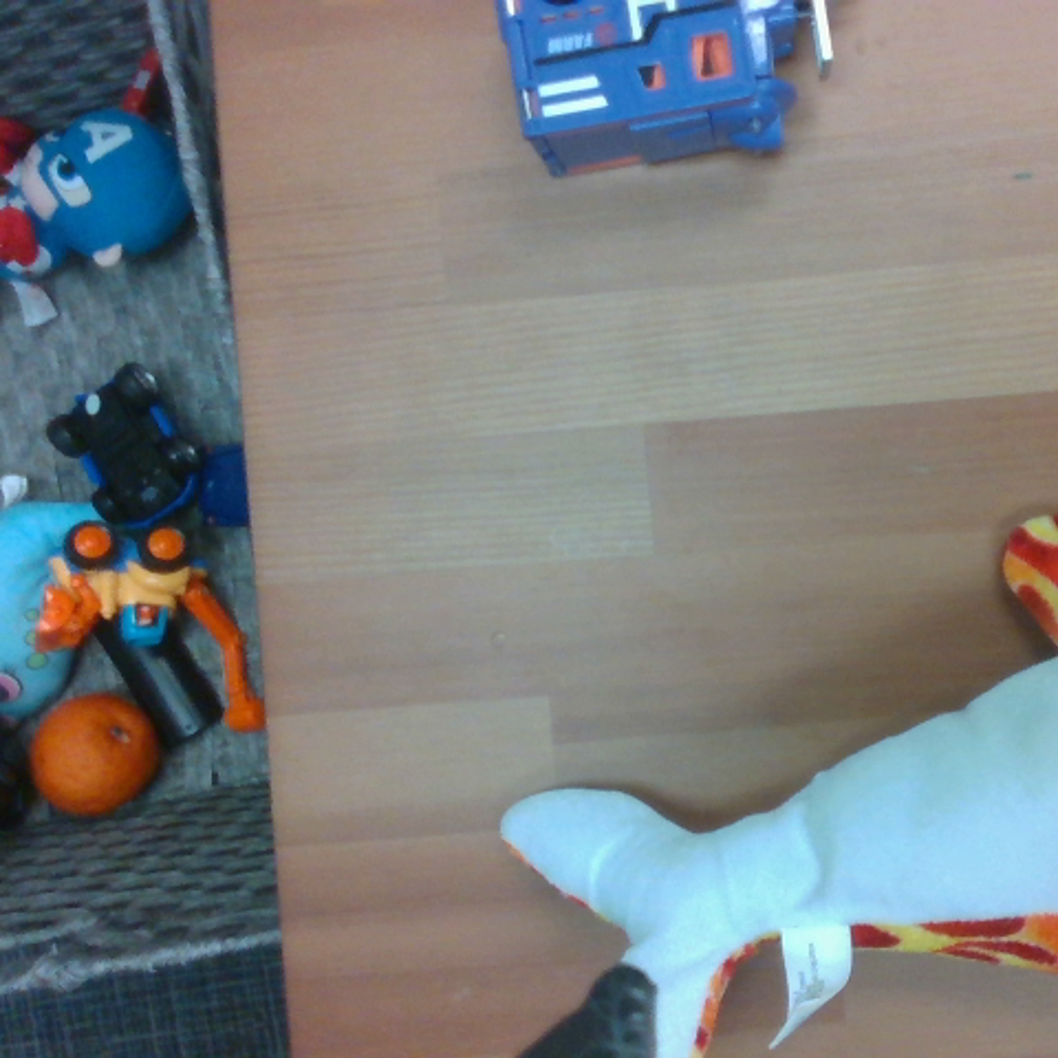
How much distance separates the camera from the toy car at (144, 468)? Around 0.811 metres.
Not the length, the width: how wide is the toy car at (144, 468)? Around 0.058 metres.
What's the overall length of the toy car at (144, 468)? Around 0.088 metres.
